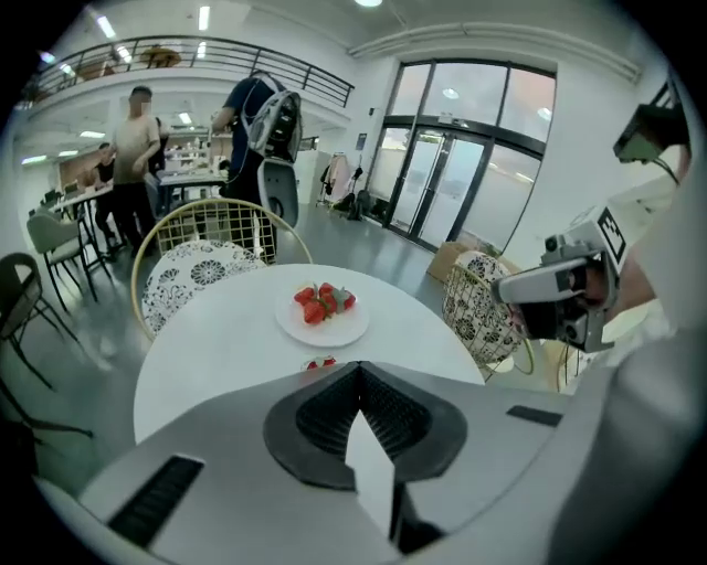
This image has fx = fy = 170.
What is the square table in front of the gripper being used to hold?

The table is round; it holds strawberries on a plate.

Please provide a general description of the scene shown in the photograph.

A round table holding a plate of strawberries stands in a spacious, bright indoor room, with a gripper in the foreground. Patterned chairs are placed around the table, and several people are near other tables in the background. Tall glazed doors and an upper level with a railing are also visible.

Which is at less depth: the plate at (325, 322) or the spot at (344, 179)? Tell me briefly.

Going with the plate at (325, 322).

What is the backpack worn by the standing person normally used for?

A backpack is normally used for carrying personal belongings on one's back.

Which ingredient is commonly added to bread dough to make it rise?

Yeast.

